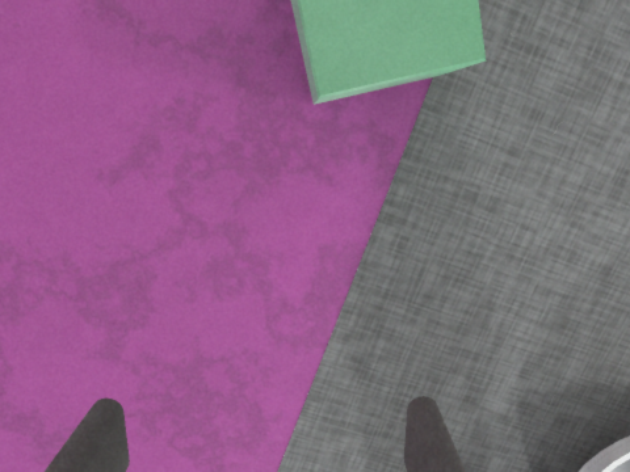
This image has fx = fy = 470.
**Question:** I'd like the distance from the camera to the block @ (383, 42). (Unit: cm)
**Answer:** 14.3

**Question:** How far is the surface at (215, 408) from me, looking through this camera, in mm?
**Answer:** 233

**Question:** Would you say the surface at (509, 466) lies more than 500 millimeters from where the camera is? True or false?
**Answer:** False

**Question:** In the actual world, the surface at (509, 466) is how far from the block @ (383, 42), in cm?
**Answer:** 22.4

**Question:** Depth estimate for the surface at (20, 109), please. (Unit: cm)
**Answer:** 19.7

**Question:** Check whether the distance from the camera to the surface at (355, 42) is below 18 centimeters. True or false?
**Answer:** True

